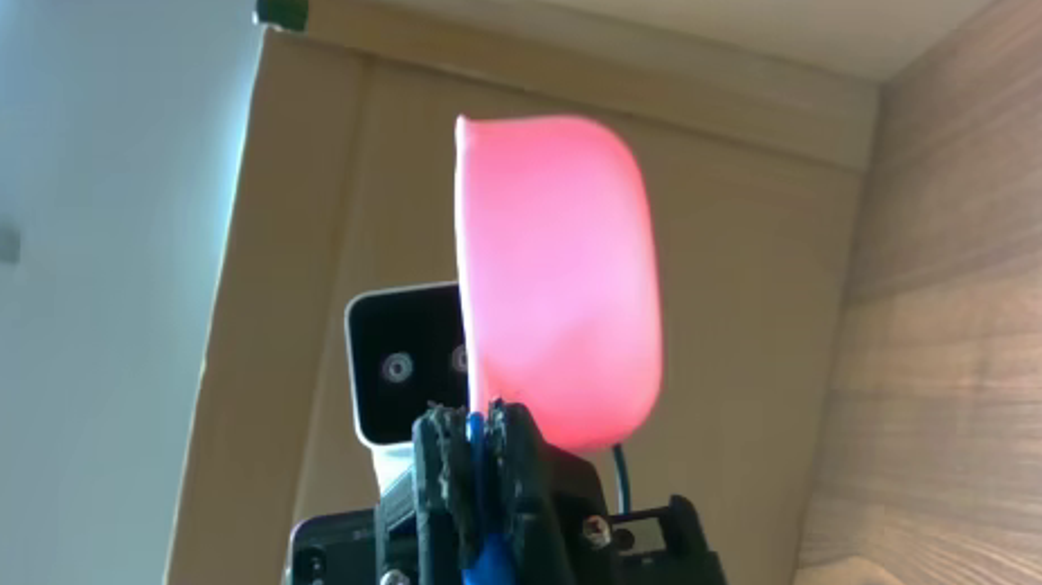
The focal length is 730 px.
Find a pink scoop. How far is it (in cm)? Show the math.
Position in the image: (552, 208)
Opposite edges: (462, 289), (655, 274)
Apparent size = √((655 - 462)² + (289 - 274)²) = 194 px
Real size ≈ 3.3 cm
Distance from the camera = focal length · real size / apparent size = 730 · 3.3 / 194 = 12.4 cm
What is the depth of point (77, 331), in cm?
217.8
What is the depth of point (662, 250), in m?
0.863
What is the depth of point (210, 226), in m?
2.181
